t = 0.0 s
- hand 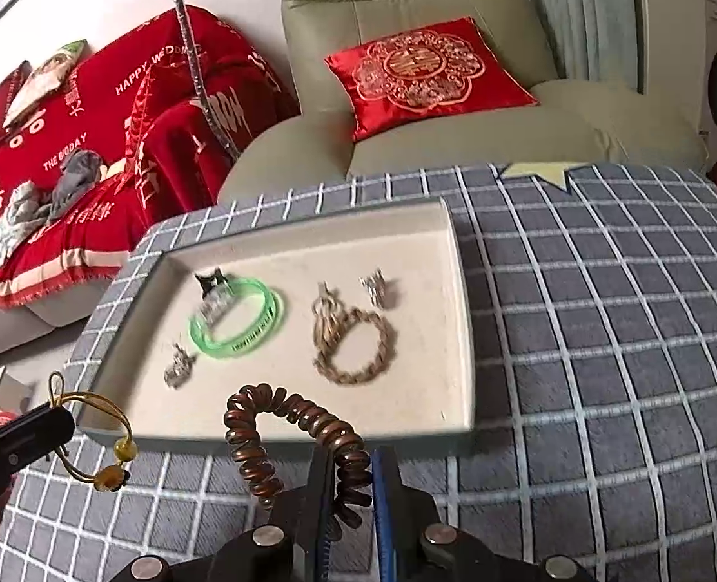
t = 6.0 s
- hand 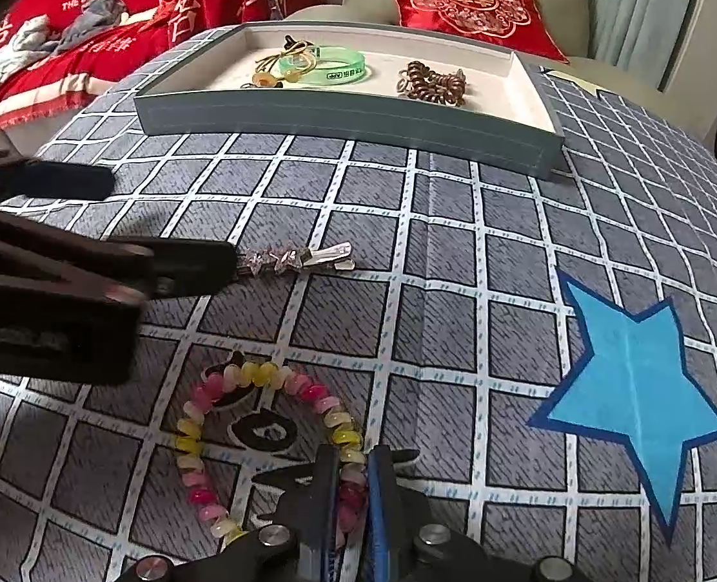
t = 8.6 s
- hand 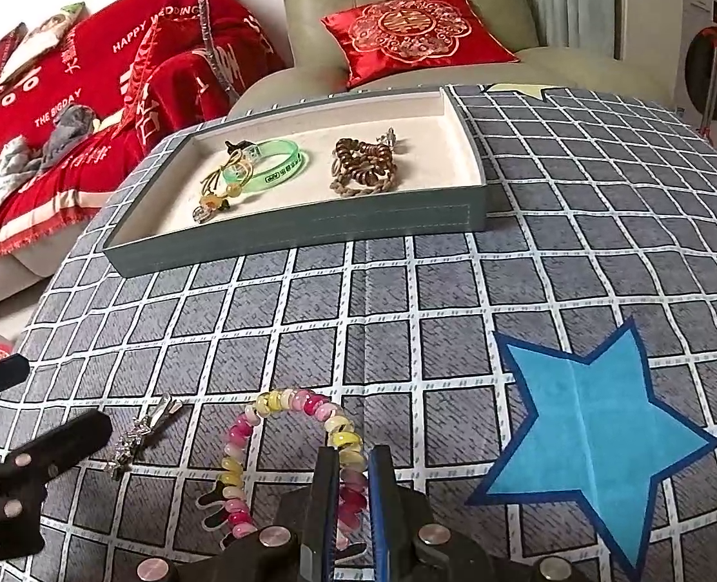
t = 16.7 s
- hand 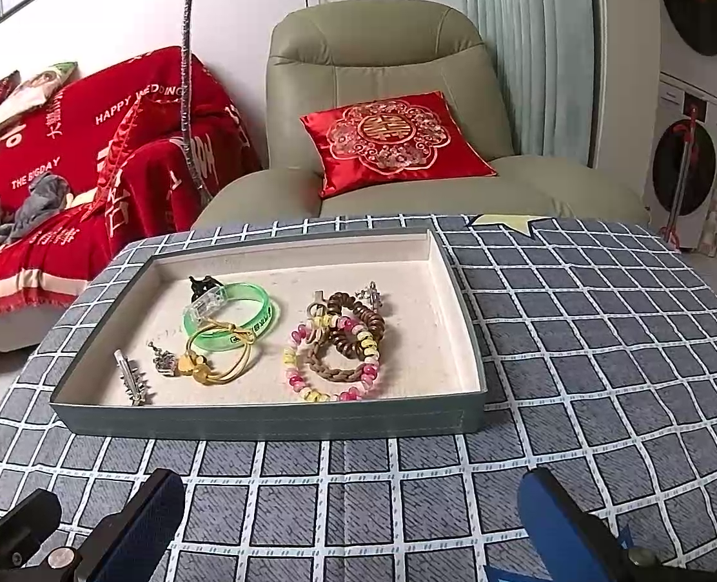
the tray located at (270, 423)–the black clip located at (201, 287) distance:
181 millimetres
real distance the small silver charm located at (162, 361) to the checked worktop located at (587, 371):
316 millimetres
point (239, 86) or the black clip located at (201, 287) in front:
The black clip located at (201, 287)
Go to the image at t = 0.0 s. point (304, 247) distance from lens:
368 millimetres
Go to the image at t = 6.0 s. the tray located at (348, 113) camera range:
228 millimetres
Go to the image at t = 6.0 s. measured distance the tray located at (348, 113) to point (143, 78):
272 millimetres
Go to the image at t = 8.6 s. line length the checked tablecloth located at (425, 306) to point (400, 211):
65 millimetres
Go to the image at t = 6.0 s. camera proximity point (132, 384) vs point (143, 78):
Point (132, 384)
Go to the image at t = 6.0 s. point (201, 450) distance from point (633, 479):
168 millimetres
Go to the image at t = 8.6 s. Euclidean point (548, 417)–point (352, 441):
96 millimetres
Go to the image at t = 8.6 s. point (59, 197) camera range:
955 millimetres
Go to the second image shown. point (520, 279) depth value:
179 millimetres
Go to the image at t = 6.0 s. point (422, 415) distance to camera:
134 millimetres
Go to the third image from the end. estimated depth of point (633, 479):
118 millimetres
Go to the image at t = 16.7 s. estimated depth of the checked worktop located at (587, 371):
248 millimetres
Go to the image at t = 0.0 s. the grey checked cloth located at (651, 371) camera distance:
201 millimetres
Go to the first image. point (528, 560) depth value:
148 millimetres
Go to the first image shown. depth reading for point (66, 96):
1200 millimetres
